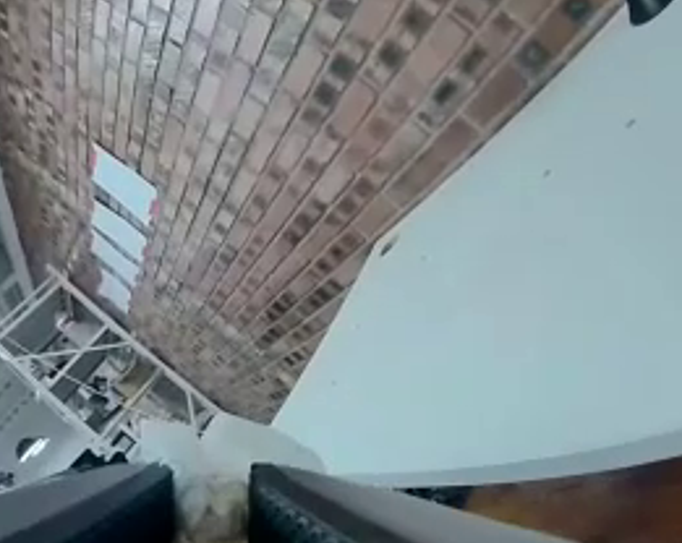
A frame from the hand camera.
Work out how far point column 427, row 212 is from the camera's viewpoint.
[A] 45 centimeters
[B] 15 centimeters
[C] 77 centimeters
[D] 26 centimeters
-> [C] 77 centimeters
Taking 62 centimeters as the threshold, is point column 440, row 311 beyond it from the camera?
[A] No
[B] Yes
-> [A] No
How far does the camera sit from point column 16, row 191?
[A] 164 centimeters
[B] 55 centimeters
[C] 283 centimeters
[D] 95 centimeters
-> [A] 164 centimeters
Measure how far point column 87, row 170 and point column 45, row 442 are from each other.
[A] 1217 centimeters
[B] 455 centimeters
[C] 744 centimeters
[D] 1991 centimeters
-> [B] 455 centimeters
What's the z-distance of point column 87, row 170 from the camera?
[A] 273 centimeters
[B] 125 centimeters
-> [B] 125 centimeters
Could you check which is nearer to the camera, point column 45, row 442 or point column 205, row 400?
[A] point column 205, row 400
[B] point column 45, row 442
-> [A] point column 205, row 400
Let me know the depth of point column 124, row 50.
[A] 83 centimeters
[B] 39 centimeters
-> [A] 83 centimeters
